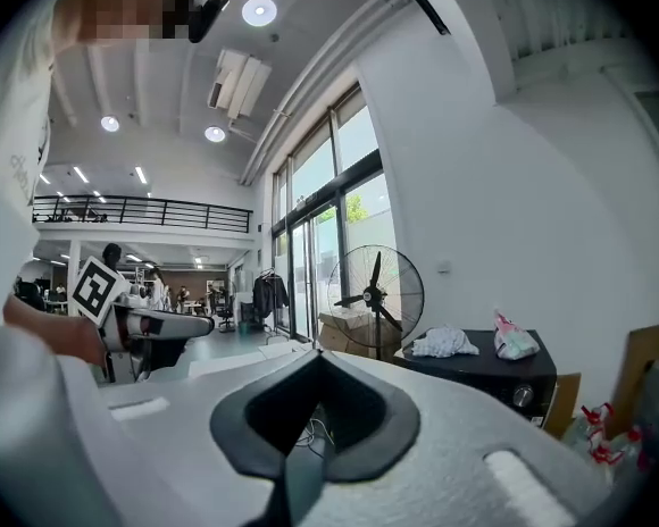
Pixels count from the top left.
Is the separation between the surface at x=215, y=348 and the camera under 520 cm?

Yep

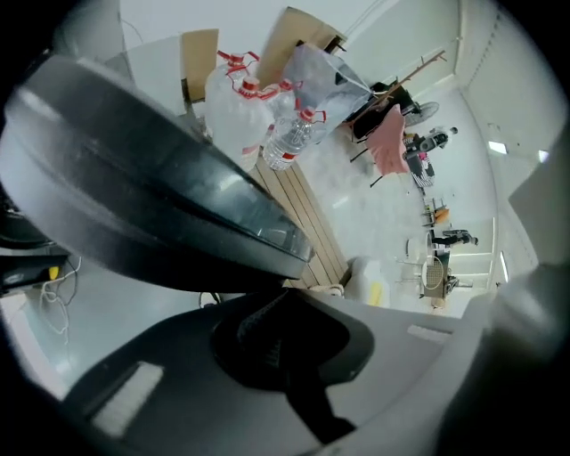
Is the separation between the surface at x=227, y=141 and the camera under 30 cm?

Nope

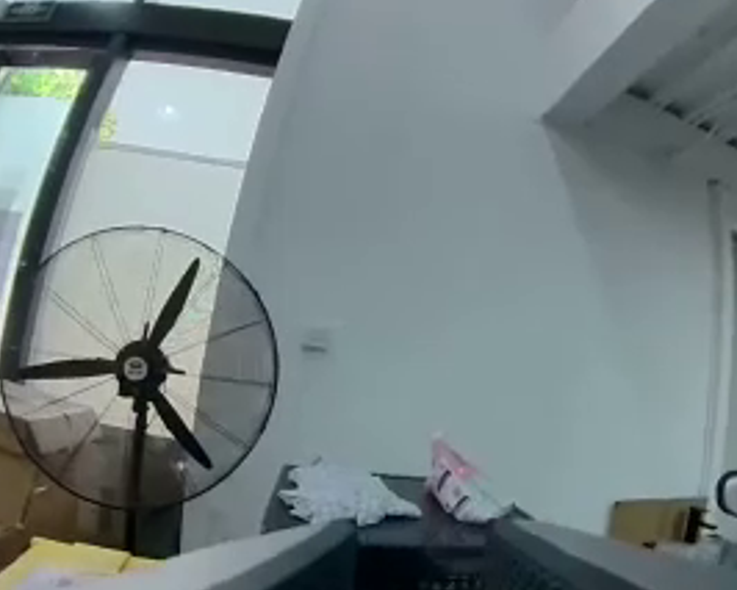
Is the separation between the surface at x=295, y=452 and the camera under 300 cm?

Yep

